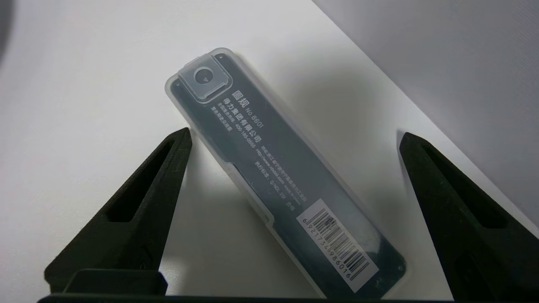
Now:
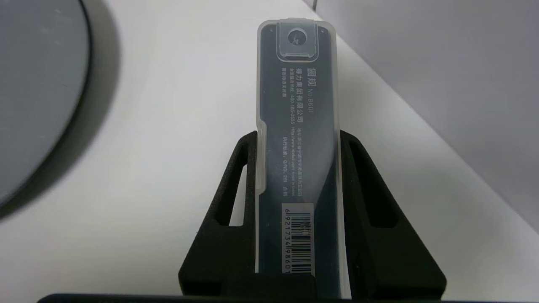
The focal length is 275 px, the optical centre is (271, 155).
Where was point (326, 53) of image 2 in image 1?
moved
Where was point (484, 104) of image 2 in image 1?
[525, 84]
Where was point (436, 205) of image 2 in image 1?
hidden
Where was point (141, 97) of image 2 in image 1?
[40, 71]
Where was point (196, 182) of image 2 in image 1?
[110, 191]
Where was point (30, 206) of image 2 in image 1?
out of view
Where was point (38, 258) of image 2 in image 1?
out of view
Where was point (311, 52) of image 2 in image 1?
moved
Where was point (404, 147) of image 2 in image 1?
hidden
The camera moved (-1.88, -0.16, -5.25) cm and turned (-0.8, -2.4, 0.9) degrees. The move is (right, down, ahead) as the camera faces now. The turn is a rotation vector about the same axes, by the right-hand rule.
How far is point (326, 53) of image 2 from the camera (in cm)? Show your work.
Same point in image 1: it moved, so can't triangulate
Estimated depth ≈ 12.8 cm
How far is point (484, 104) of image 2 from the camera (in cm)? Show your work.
Same point in image 1: (525, 84)
Lens distortion: small
With the camera's turn undone = (525, 84) rotated by (0.8, 2.4, -0.9) degrees = (547, 73)
Shift in x = 547 - 484 = 63 px
Pixels from centre = 547 - 271 = 276 px
Depth = (focal length * move right - pixels from centre * move ahead) / shift = (275 * (-1.88) - 276 * (-5.25)) / 63 = (-517 - (-1449)) / 63 = 932 / 63 = 14.8 cm
